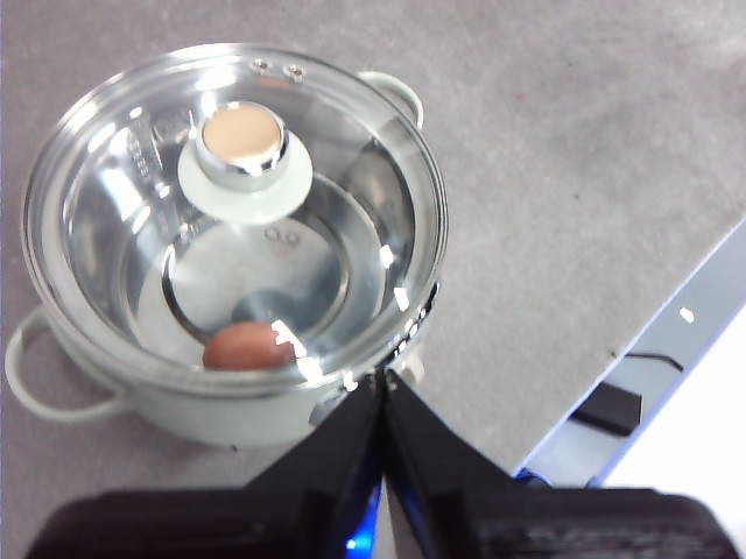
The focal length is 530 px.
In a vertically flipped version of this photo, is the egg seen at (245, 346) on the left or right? Left
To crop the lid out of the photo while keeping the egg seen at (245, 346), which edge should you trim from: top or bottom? Top
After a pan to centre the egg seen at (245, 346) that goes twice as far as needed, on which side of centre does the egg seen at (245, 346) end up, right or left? Right
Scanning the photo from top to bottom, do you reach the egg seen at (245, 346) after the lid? Yes
